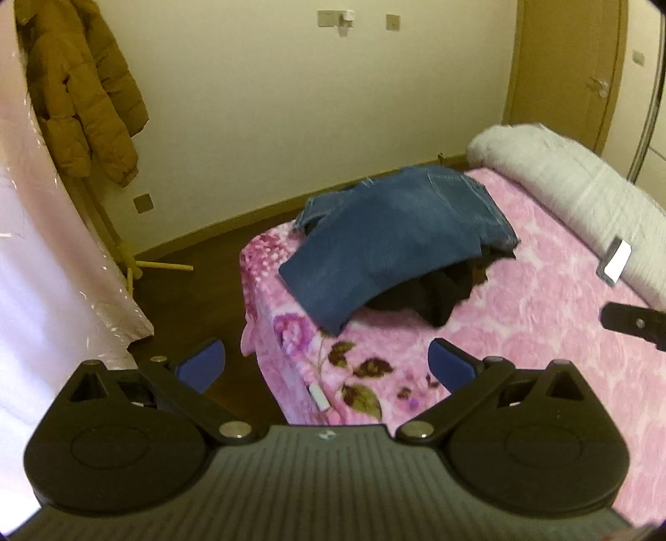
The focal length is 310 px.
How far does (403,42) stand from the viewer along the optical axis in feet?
4.156

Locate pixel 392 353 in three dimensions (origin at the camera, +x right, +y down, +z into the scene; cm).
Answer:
(11.2, 14.8, 54.5)

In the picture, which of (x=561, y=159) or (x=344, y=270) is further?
(x=561, y=159)

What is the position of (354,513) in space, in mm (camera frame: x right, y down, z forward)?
(4, 41, 40)

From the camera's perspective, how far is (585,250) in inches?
27.93

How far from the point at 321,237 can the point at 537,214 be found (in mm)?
724

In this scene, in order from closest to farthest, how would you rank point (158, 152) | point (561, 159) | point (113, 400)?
point (113, 400) → point (561, 159) → point (158, 152)

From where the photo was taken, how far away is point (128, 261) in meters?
1.231

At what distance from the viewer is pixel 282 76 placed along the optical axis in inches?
47.63

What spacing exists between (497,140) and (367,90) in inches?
32.34

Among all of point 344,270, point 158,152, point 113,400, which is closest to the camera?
point 113,400

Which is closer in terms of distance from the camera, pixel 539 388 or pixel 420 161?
pixel 539 388

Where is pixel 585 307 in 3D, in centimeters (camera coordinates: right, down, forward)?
(66.6, 9.4, 59.9)

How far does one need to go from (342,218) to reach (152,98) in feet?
3.479

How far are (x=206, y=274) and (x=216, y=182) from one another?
463mm

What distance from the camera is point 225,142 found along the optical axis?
51.63 inches

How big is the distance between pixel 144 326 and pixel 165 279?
1.098 ft

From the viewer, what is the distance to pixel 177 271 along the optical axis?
139.7 cm

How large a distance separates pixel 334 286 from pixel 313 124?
120.1 cm

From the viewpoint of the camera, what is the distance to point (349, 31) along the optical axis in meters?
1.142

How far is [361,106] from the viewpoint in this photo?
1472mm

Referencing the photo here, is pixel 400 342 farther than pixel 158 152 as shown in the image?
No

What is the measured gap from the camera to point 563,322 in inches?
22.67
